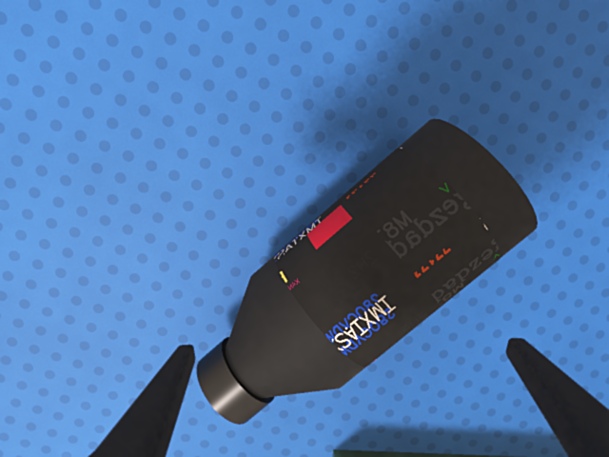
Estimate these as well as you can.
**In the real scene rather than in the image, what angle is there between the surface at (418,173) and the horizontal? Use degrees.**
51°.

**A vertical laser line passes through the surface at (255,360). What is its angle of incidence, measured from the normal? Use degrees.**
37°.

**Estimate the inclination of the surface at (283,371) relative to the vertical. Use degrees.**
61°.

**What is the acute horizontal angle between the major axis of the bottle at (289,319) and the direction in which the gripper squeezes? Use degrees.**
40°.

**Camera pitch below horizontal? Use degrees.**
76°.

